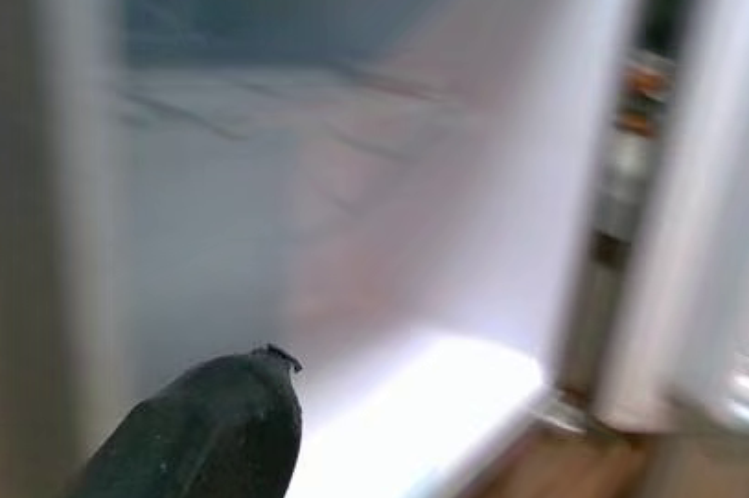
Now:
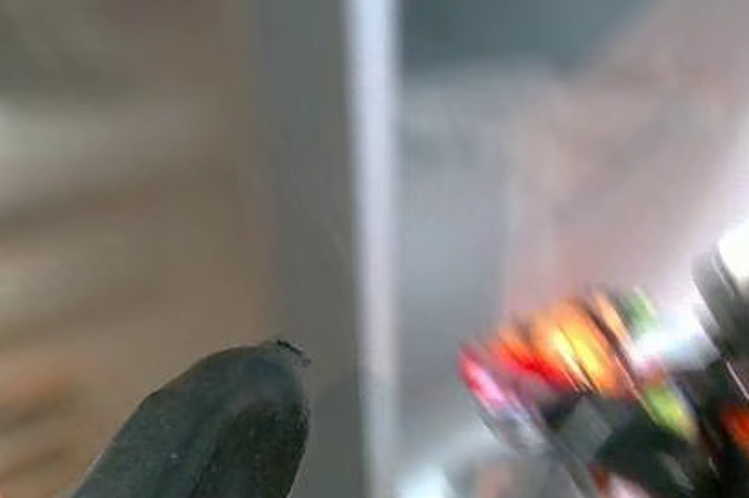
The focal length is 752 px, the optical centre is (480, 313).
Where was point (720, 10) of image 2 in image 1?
[483, 33]
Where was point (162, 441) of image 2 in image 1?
on the gripper
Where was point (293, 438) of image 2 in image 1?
on the gripper
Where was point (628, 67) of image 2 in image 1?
[405, 80]
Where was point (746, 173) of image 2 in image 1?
[507, 182]
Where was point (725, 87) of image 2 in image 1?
[489, 102]
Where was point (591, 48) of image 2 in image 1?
[372, 61]
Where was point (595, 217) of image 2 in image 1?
[376, 221]
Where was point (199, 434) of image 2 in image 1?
on the gripper
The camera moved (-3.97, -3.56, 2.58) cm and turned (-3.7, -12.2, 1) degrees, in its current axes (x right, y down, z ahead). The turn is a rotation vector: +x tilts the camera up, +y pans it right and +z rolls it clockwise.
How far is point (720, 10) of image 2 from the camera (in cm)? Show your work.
Match in image 1: (483, 33)
Lens distortion: small
Without the rotation = (483, 33) rotated by (3.7, 12.2, -1) degrees = (642, -33)
Parallax in x = 642 − 720 = -78 px
Pixels from centre = 642 − 480 = 162 px
Depth = (focal length × move right − pixels from centre × move ahead) / parallax = (752 × (-3.97) − 162 × 2.58) / (-78) = (-2985.44 − 417.96) / (-78) = -3403.4 / (-78) = 43.6 cm
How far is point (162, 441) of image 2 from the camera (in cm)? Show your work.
Match in image 1: it moves with the camera, so can't triangulate
Estimated depth ≈ 6.9 cm
